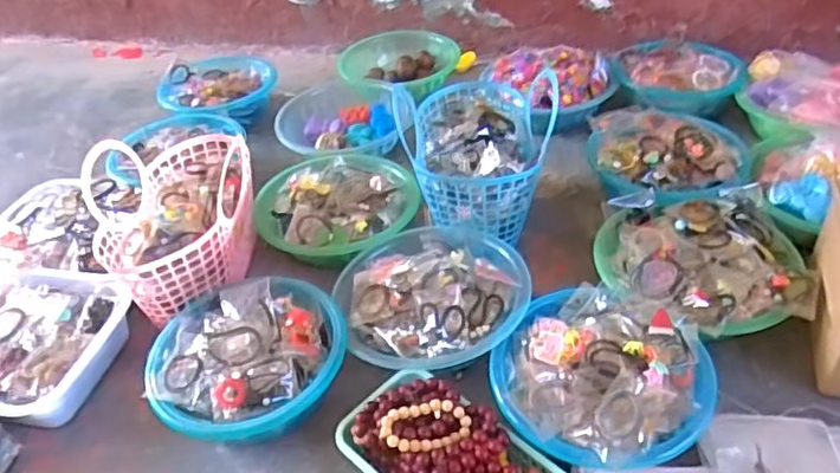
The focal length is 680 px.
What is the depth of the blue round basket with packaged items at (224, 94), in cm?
133.2
